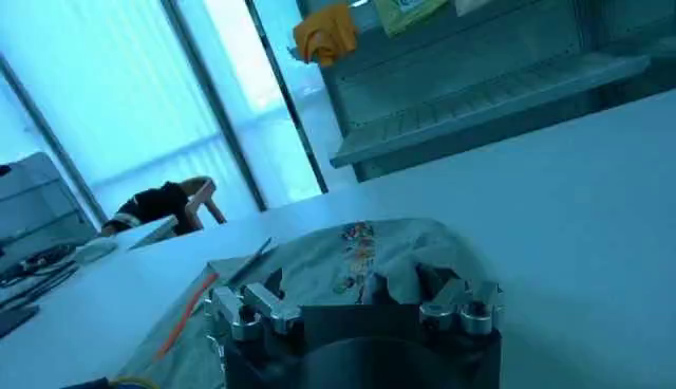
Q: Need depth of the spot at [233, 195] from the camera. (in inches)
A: 62.2 in
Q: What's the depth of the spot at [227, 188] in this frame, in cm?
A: 157.5 cm
